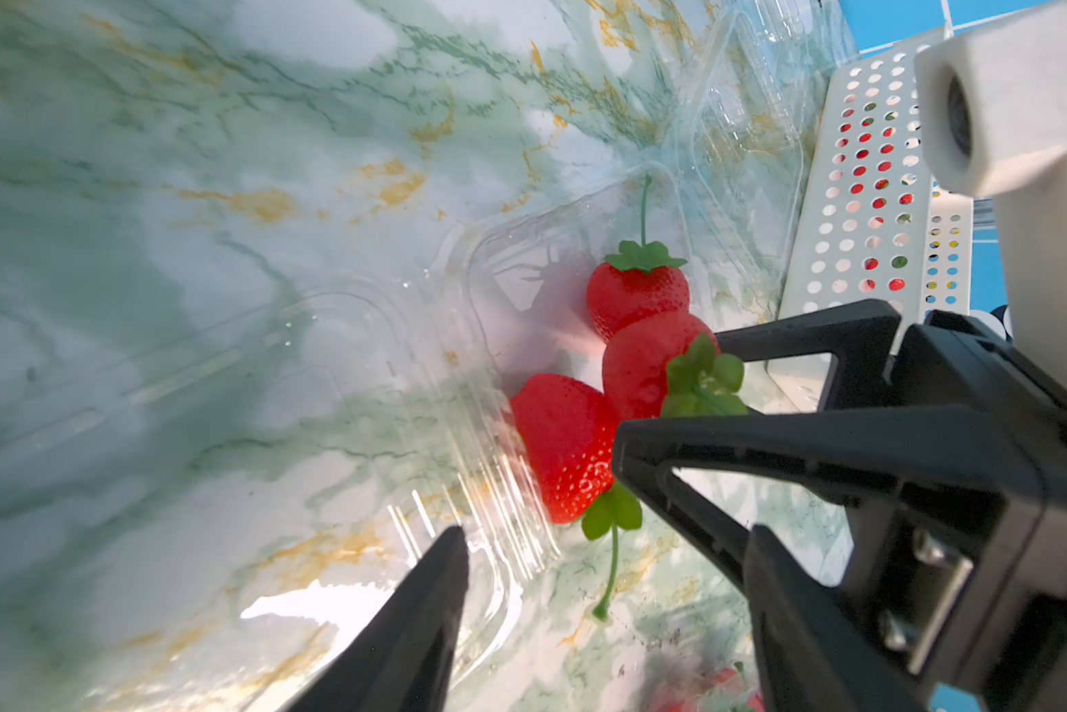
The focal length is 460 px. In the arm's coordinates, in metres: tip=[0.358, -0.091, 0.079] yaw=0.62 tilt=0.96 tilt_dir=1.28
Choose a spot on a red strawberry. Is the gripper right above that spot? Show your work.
Red strawberry: at (655, 339)
Spot straight below the gripper: (437, 479)
Gap right in the picture ≈ 0.041 m
Gap up in the picture ≈ 0.039 m
Picture right, in the arm's axes = (cos(yaw), sin(yaw)) = (cos(0.62), sin(0.62)) = (0.814, 0.581)
Picture up, in the arm's axes = (-sin(yaw), cos(yaw)) = (-0.581, 0.814)
Move = gap right × picture right + gap up × picture up = 0.041 × (0.814, 0.581) + 0.039 × (-0.581, 0.814) = (0.011, 0.056) m
Goal = tip + move = (0.358, -0.091) + (0.011, 0.056) = (0.369, -0.035) m
Distance to move = √(0.011² + 0.056²) = 0.057 m
Lined up (within 0.02 m)? 0.057 ≥ 0.02, so no
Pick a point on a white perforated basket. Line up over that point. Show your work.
White perforated basket: at (884, 236)
Spot straight below the gripper: (437, 479)
Gap right in the picture ≈ 0.273 m
Gap up in the picture ≈ 0.093 m
Picture right, in the arm's axes = (cos(yaw), sin(yaw)) = (cos(0.62), sin(0.62)) = (0.814, 0.581)
Picture up, in the arm's axes = (-sin(yaw), cos(yaw)) = (-0.581, 0.814)
Move = gap right × picture right + gap up × picture up = 0.273 × (0.814, 0.581) + 0.093 × (-0.581, 0.814) = (0.168, 0.234) m
Goal = tip + move = (0.358, -0.091) + (0.168, 0.234) = (0.526, 0.143) m
Distance to move = √(0.168² + 0.234²) = 0.288 m
Lined up to begin with (within 0.02 m)? 0.288 ≥ 0.02, so no
